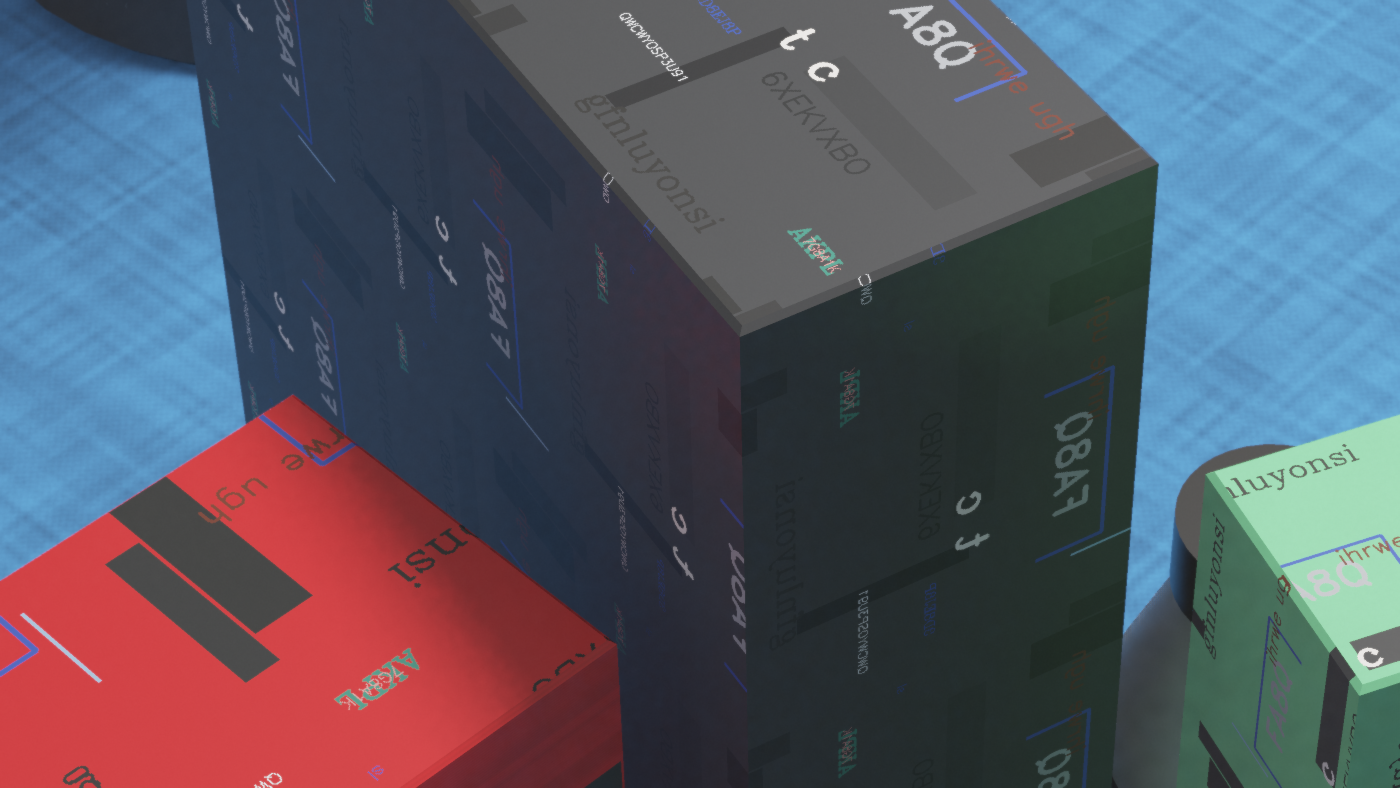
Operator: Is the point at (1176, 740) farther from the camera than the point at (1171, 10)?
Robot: no
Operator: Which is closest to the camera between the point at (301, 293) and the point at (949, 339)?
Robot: the point at (949, 339)
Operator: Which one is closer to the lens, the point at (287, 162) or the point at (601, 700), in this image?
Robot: the point at (601, 700)
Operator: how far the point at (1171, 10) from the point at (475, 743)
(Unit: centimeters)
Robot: approximately 41 centimetres
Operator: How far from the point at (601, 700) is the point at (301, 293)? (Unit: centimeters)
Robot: approximately 13 centimetres
